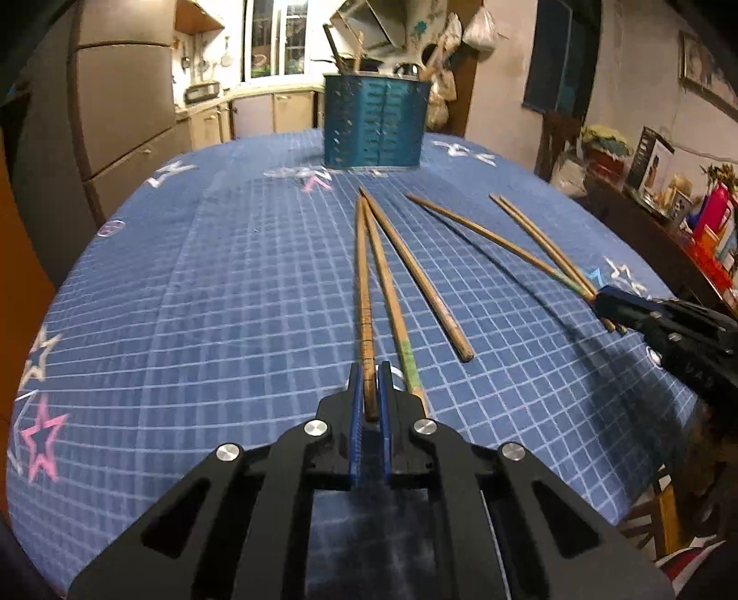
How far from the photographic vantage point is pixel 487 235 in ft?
0.775

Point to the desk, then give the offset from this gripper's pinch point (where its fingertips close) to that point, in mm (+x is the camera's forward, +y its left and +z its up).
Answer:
(185, 300), offset (40, 132, 38)

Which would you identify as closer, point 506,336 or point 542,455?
point 542,455

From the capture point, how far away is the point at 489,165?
0.464 metres

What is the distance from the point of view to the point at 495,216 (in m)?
0.292

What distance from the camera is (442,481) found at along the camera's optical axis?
0.056 meters

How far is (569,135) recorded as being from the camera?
1277 mm

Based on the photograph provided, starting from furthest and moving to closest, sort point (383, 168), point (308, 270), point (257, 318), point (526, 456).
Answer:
point (383, 168)
point (308, 270)
point (257, 318)
point (526, 456)

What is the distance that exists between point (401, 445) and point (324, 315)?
0.109m

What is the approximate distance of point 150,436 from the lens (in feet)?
0.333

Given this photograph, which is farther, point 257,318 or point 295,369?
point 257,318

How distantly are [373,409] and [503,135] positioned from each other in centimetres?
168.6

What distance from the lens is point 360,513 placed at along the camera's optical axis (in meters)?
0.094

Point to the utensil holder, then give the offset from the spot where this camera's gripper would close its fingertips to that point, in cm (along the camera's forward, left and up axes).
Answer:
(376, 125), offset (19.2, -0.8, 27.5)

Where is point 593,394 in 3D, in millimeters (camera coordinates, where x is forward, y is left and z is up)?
(135, -144, -57)

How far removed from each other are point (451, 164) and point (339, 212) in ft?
0.911

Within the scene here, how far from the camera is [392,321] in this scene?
16.7 centimetres

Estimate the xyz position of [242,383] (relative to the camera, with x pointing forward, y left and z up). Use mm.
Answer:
(133, 67, -40)

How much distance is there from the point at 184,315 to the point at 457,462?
0.181 m
